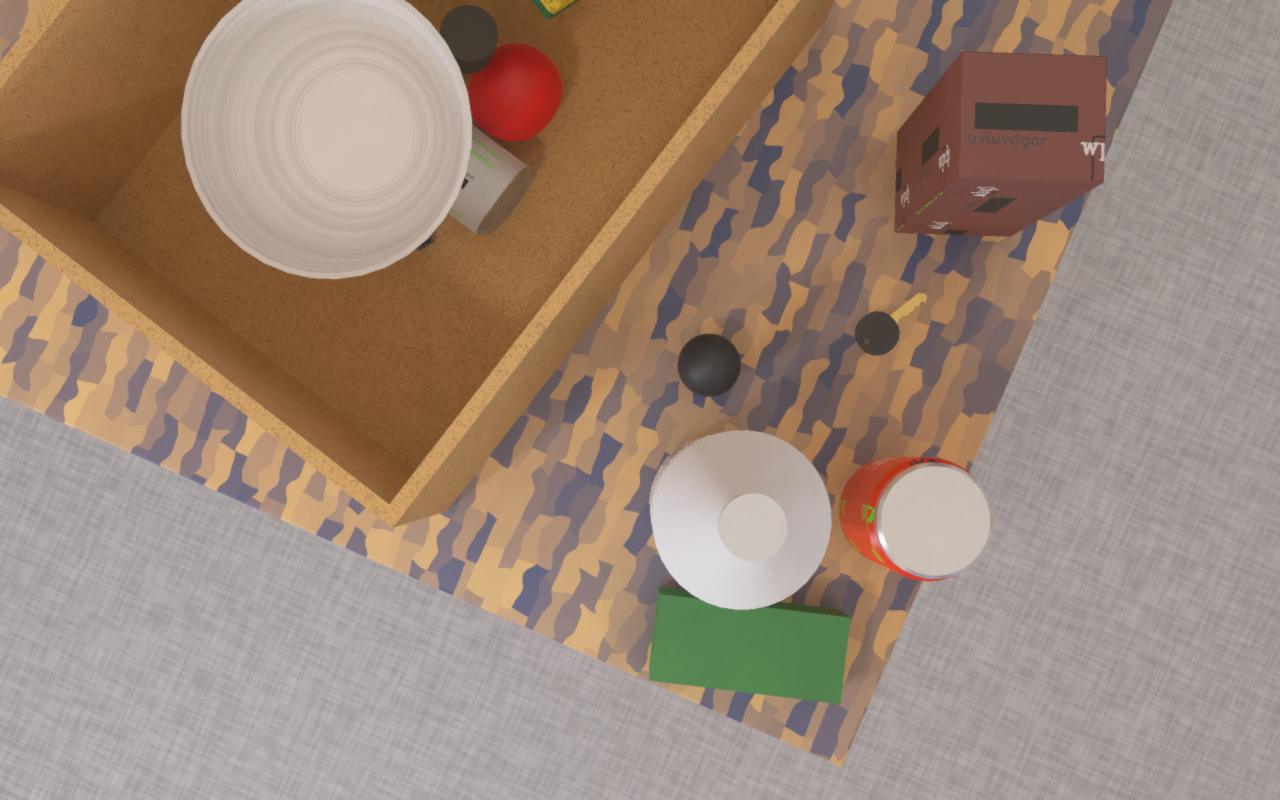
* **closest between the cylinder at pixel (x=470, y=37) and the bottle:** The bottle.
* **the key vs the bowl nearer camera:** The bowl.
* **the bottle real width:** 86 millimetres.
